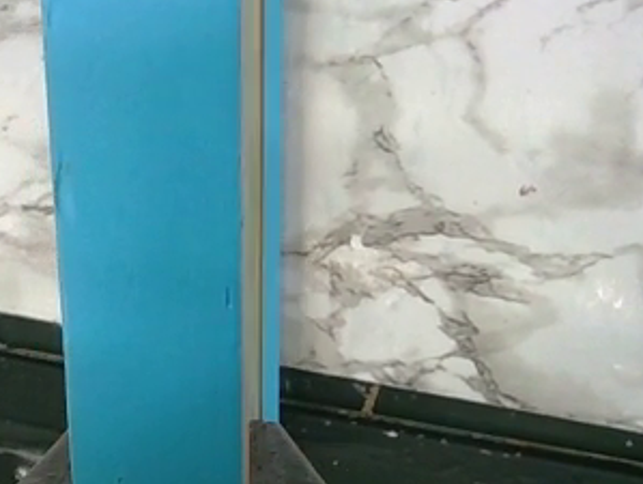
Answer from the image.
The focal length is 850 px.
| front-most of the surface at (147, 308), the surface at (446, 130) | The surface at (147, 308). |
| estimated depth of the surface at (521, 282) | 41 centimeters. |
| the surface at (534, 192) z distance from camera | 40 centimeters. |
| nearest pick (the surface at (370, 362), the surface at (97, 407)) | The surface at (97, 407). |
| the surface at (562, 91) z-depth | 39 centimeters. |
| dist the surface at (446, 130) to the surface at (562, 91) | 5 centimeters. |
